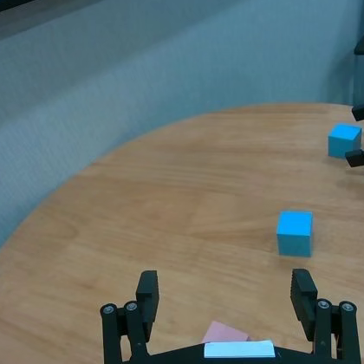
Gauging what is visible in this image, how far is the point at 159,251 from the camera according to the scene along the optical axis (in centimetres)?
37.0

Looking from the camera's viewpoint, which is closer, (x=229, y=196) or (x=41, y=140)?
(x=229, y=196)

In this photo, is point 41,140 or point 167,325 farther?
point 41,140

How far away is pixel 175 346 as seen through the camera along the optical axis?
0.916 feet

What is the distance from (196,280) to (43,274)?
18.2 centimetres

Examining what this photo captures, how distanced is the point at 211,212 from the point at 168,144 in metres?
0.189

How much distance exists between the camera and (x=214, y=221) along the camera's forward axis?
38.3 cm

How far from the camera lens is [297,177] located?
1.319 ft

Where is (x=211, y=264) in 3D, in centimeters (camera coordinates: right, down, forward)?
(2.9, 8.2, 33.7)

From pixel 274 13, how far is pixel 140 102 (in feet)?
1.505

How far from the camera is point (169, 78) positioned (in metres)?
0.644

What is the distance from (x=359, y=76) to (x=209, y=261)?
50.85 inches

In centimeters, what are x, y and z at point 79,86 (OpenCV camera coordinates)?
(-15.3, -14.5, 52.4)

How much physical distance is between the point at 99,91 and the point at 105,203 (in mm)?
192

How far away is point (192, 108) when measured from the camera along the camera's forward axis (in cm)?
70.6

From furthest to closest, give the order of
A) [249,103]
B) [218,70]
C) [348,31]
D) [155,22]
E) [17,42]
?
[348,31] → [249,103] → [218,70] → [155,22] → [17,42]

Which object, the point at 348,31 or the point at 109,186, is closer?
the point at 109,186

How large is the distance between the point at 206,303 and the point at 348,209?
0.176 meters

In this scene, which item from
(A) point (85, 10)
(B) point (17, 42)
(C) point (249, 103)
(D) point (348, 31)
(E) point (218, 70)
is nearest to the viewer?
(B) point (17, 42)

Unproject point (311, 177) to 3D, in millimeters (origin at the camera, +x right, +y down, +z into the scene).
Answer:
(154, -6, 395)

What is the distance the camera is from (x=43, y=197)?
0.527 metres

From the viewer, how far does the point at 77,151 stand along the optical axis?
549 millimetres

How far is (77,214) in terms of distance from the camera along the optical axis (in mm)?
466
